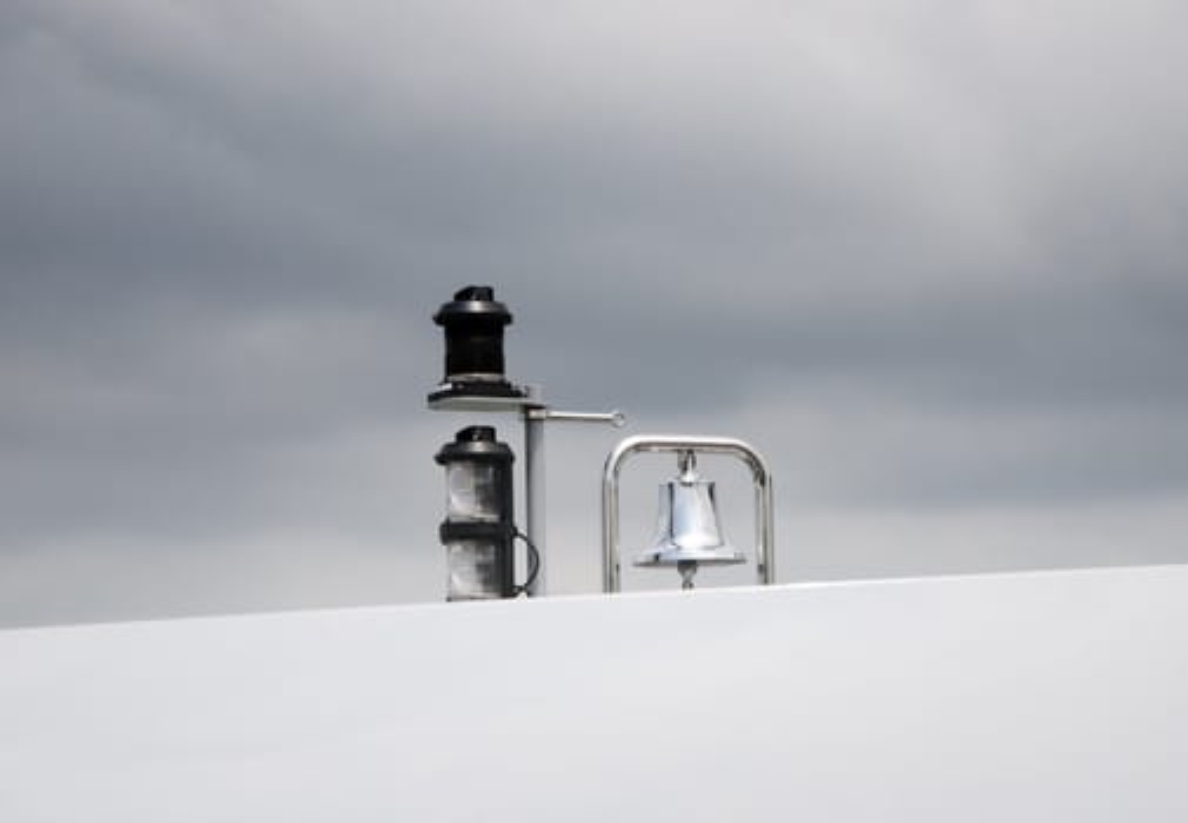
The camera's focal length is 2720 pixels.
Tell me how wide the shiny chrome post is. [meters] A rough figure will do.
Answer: about 0.3 metres
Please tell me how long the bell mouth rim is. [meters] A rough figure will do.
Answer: about 0.2 metres
